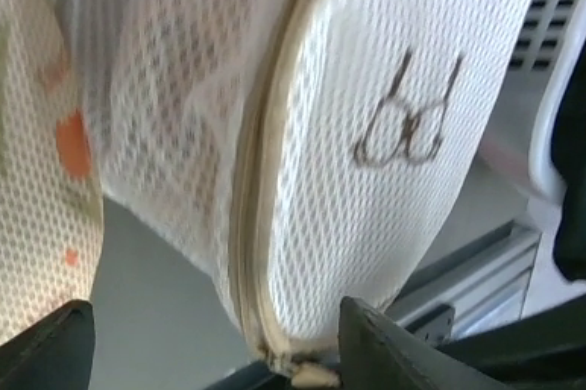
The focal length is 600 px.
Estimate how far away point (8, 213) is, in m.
0.170
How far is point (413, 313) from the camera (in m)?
0.497
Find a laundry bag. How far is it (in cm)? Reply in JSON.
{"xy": [290, 38], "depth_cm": 13.2}
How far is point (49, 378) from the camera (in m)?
0.110
